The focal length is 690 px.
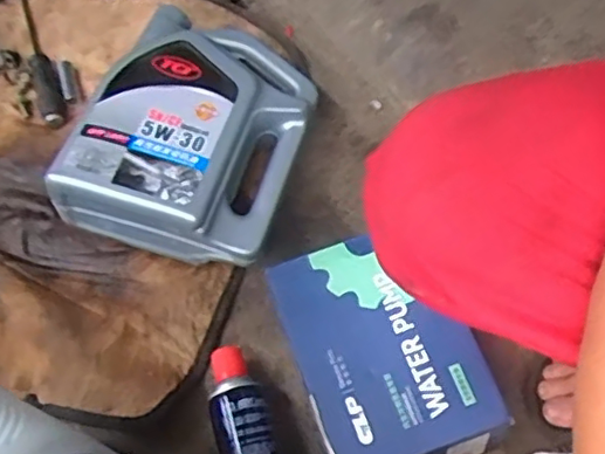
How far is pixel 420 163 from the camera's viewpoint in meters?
0.362

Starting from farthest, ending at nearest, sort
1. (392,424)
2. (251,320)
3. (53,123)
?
(53,123), (251,320), (392,424)

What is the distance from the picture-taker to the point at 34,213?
85.2 centimetres

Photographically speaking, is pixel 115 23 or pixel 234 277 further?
pixel 115 23

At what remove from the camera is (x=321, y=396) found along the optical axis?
0.605 metres

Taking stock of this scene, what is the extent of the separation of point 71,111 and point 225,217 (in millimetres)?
325

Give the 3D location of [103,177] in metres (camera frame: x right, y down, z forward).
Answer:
(-0.200, -0.049, 0.715)

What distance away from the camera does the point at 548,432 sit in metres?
0.663

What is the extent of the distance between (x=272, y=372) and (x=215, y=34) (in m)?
0.425

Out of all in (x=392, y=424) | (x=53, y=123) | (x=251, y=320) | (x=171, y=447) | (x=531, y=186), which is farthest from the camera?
(x=53, y=123)

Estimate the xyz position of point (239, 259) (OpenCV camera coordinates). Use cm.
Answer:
(-6.6, 3.4, 73.2)

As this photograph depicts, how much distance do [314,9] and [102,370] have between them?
0.548 meters

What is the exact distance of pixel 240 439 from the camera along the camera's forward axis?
25.49 inches

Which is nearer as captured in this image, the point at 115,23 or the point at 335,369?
the point at 335,369

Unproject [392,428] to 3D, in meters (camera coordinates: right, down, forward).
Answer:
(0.076, 0.171, 0.576)

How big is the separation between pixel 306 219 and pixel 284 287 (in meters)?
0.174

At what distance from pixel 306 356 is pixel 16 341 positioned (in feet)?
1.095

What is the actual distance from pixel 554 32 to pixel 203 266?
50.1cm

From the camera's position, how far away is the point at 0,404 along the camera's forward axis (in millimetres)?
475

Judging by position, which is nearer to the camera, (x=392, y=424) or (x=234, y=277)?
(x=392, y=424)

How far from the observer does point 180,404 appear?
2.337 feet

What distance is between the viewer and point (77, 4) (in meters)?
1.009

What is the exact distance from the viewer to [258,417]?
0.661m
